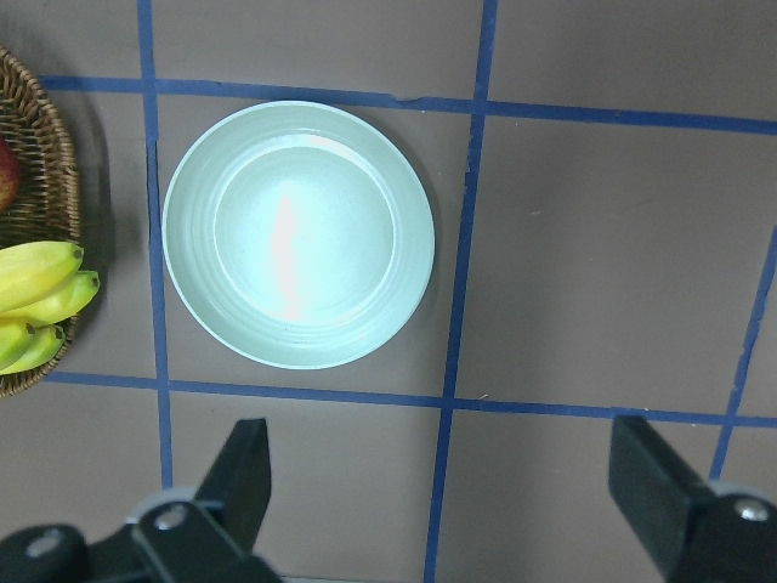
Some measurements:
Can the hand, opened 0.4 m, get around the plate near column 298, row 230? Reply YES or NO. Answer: YES
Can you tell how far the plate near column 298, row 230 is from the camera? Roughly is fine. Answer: 0.43 m
